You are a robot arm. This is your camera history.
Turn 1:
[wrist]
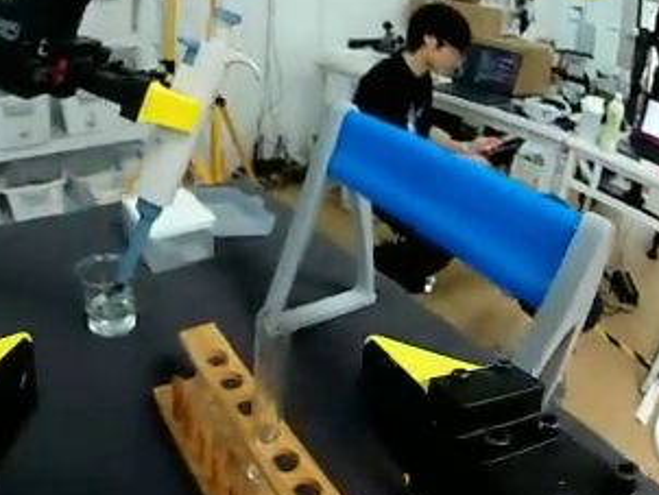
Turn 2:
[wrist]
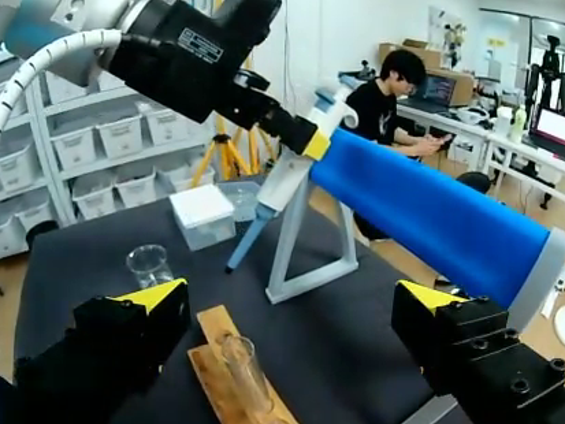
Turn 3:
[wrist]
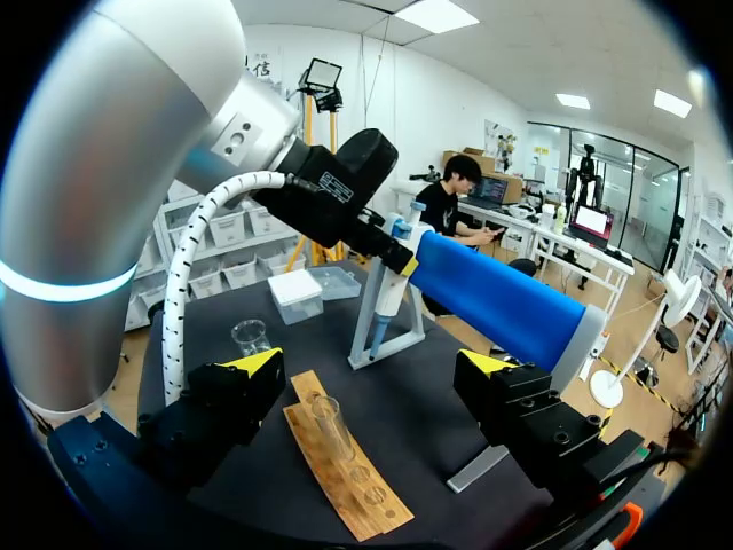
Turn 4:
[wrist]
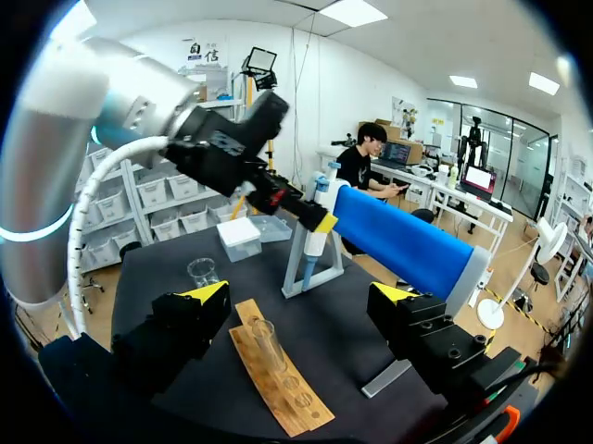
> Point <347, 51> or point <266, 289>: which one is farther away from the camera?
Point <347, 51>
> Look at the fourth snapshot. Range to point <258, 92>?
~1975 mm
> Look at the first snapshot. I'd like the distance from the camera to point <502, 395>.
~83 mm
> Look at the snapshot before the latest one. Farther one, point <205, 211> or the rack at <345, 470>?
The rack at <345, 470>
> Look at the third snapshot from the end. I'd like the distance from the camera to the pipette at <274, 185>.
~268 mm
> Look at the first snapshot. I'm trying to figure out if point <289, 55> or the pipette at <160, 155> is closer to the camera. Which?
The pipette at <160, 155>
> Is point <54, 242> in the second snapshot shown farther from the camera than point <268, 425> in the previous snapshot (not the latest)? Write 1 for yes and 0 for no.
1
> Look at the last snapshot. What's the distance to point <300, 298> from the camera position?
~416 mm
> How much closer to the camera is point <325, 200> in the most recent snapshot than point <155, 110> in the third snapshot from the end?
1352 mm
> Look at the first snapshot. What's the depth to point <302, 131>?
~3022 mm
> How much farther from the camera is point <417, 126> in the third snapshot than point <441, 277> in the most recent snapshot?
2497 mm
